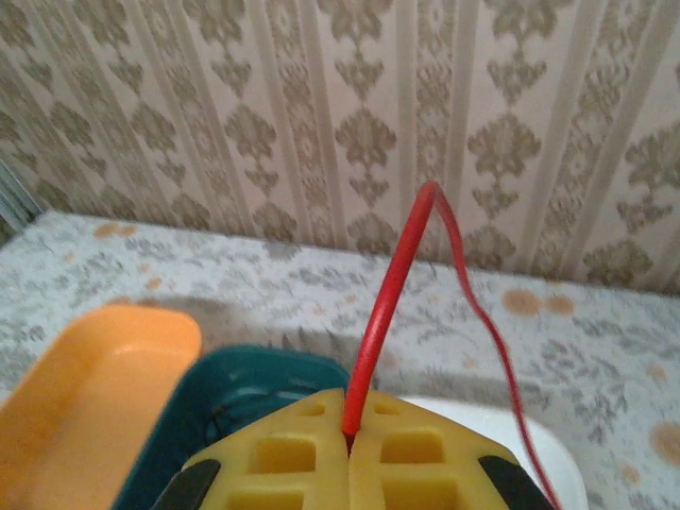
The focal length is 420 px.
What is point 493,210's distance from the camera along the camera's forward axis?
18.17 inches

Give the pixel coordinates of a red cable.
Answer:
(388, 308)

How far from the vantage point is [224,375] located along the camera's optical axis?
1.296ft

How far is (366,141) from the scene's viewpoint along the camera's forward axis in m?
0.45

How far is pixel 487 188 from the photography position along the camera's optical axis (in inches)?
17.50

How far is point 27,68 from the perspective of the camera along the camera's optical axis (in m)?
0.52

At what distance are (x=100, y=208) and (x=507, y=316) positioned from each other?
0.65 m

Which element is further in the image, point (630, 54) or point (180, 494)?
point (630, 54)

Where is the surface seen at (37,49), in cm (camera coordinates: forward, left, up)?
(49.5, 36.8, 24.7)

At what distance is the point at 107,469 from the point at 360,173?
0.39m

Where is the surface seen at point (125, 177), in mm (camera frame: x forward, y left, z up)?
(613, 323, 114)

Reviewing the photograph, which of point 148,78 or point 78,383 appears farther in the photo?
point 148,78

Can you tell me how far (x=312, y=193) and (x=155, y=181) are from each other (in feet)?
0.81

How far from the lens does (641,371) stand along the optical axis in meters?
0.39

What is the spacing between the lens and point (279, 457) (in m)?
0.07

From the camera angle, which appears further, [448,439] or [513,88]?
[513,88]

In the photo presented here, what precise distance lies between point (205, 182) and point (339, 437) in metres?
0.55

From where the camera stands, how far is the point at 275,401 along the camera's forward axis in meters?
0.41
